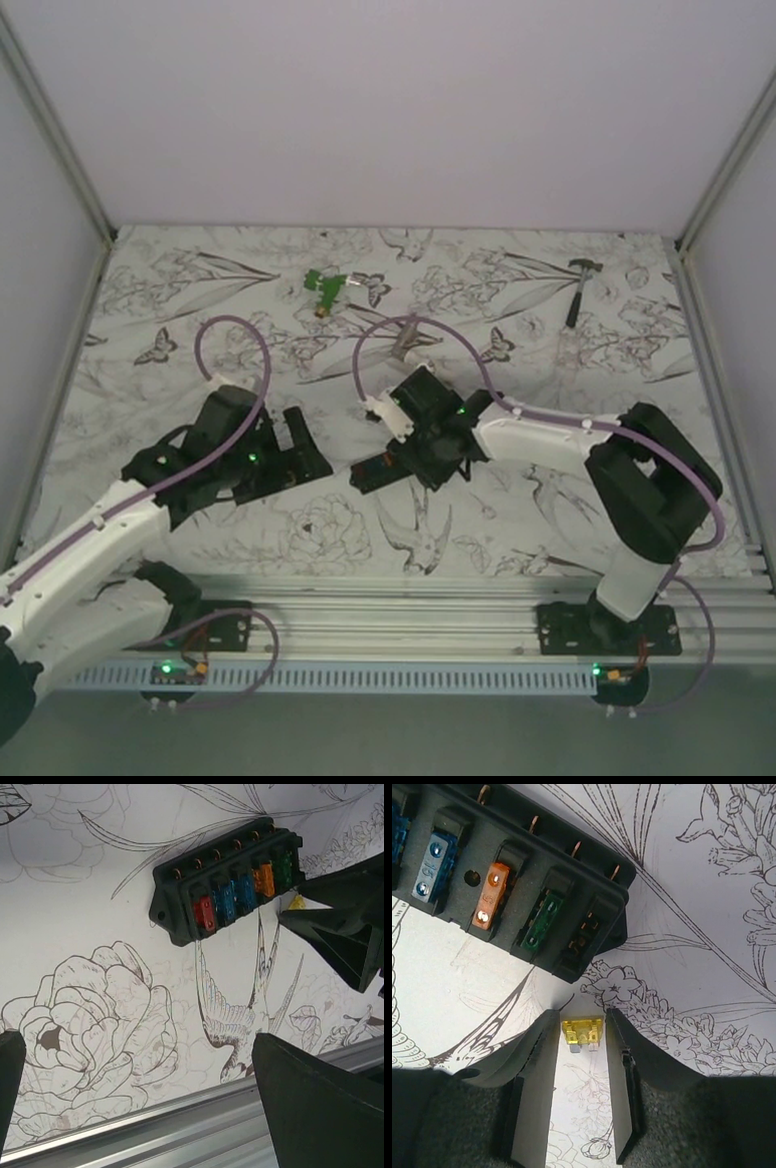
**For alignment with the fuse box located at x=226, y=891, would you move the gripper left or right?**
Right.

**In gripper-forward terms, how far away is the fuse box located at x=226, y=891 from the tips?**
10.3 cm.

